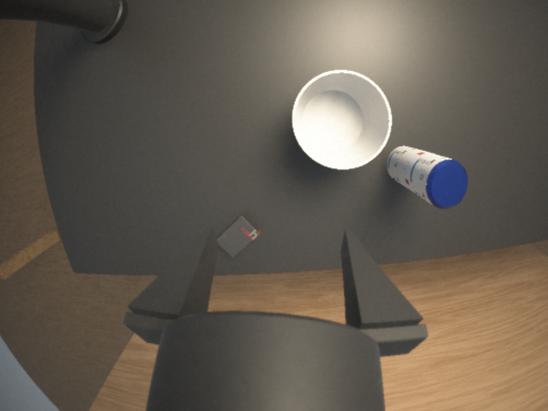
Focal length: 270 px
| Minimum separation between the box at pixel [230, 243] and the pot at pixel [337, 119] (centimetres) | 13.6 |
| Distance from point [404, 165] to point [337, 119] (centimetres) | 10.7 |
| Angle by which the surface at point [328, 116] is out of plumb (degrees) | 90 |
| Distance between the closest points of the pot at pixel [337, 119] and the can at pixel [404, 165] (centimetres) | 4.0 |
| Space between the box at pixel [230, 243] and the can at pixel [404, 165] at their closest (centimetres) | 20.6 |
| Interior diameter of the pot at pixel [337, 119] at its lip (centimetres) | 10.3 |
